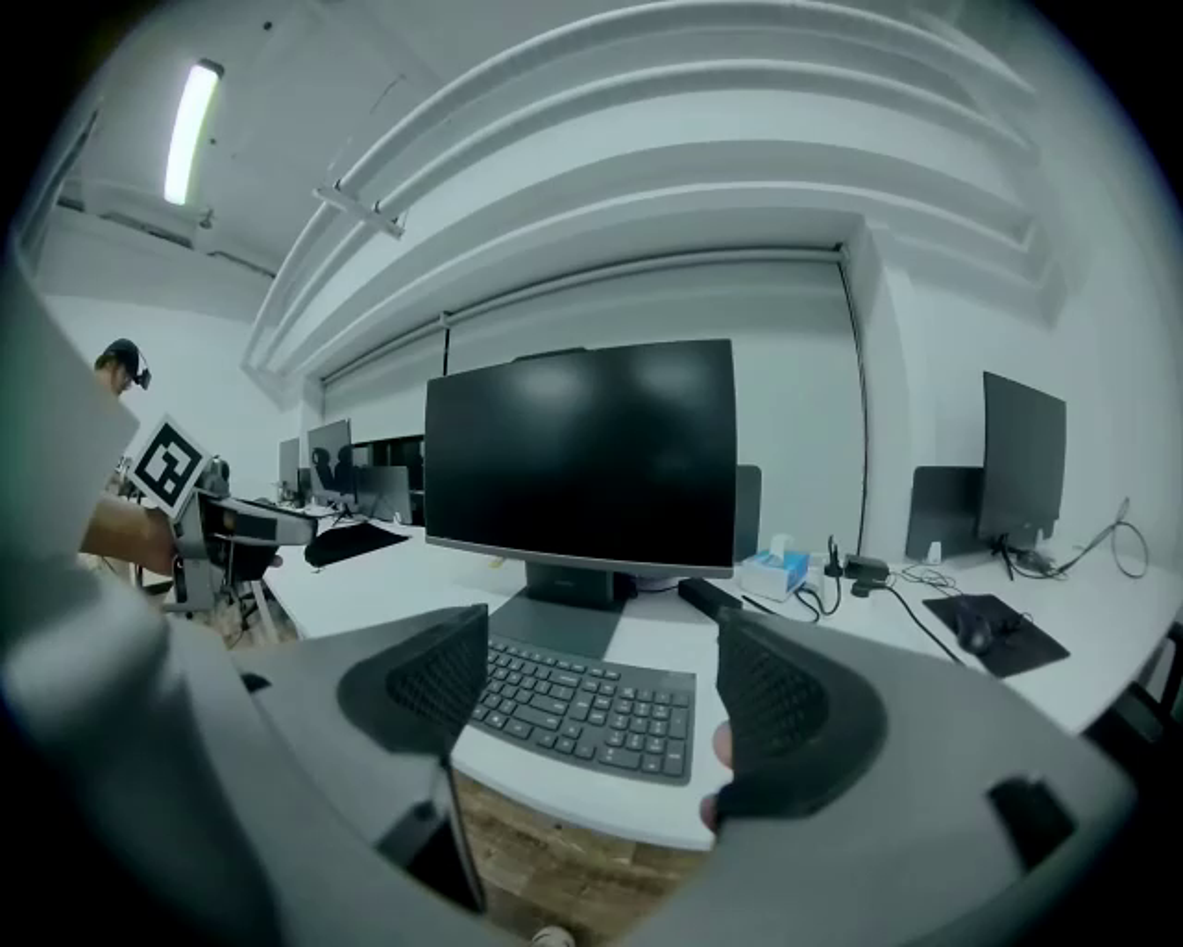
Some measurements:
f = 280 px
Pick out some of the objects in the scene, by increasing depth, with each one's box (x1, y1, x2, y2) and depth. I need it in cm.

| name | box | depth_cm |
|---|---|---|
| black computer keyboard | [471, 638, 695, 784] | 22.6 |
| black computer monitor | [423, 340, 736, 577] | 38.5 |
| blue white tissue box | [738, 535, 810, 601] | 46.4 |

